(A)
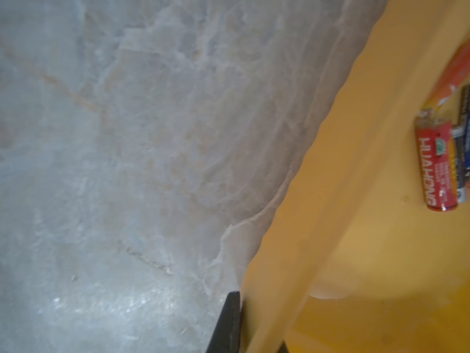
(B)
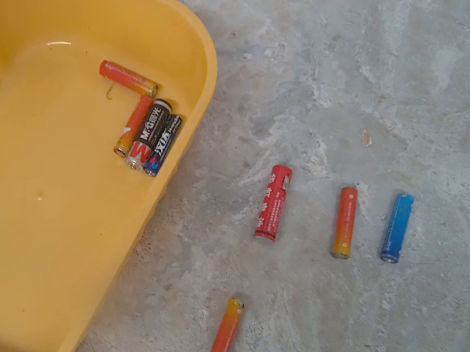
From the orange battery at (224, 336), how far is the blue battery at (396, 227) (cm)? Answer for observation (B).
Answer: 12.8 cm
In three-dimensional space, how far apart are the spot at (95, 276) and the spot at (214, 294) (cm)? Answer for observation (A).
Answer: 6.7 cm
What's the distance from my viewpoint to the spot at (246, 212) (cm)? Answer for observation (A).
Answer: 11.3 cm
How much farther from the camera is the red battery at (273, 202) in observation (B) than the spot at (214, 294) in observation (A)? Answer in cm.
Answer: 12.7 cm
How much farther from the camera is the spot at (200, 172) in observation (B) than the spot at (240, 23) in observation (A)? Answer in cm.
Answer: 16.5 cm
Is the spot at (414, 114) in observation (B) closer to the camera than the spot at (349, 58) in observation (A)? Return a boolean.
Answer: False
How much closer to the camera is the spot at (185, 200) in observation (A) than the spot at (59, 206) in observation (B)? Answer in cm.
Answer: 13.0 cm
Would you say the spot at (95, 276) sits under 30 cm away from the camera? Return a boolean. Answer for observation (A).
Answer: True
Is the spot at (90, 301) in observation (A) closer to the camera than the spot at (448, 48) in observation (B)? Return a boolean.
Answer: True
